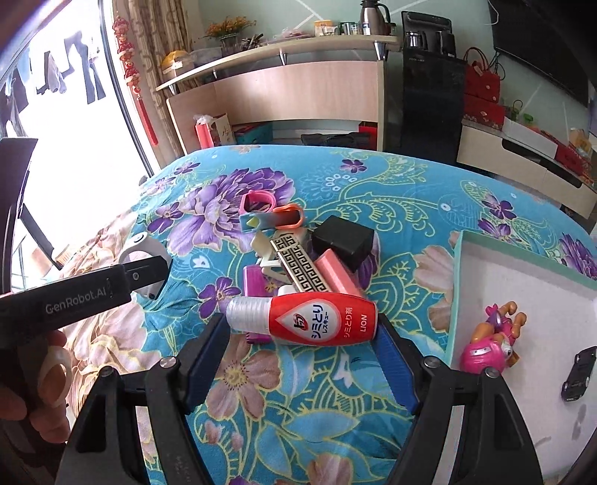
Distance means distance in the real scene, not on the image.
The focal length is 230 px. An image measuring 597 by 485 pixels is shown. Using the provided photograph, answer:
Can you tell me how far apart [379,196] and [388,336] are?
23.0 centimetres

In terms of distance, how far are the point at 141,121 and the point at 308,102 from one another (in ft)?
3.576

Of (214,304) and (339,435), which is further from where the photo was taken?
(214,304)

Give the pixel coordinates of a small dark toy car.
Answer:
(578, 369)

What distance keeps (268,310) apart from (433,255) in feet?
0.625

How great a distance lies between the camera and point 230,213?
30.4cm

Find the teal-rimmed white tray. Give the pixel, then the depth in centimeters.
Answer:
[457, 299], 14.2 centimeters

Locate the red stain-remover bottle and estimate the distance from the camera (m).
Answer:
[304,317], 0.102 m

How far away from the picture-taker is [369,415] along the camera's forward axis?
12.4cm

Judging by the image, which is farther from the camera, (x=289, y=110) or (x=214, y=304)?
(x=289, y=110)

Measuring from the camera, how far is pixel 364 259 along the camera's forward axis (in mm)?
223

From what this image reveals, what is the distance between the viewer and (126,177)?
136.3cm

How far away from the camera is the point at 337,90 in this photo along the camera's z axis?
3.532 ft

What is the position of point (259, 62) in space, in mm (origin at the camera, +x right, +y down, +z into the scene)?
(-274, -1421, 1205)

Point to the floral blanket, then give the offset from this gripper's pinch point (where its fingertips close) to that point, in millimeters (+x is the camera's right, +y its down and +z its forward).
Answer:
[299, 410], offset (0, 71, 5)

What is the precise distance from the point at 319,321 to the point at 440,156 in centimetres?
128.3

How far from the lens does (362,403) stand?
0.131 metres

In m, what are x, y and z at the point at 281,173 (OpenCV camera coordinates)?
(-0.025, -0.136, 0.355)

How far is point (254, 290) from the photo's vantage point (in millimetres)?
203

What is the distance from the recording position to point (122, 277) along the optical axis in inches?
3.35

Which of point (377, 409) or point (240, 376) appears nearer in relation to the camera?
point (377, 409)
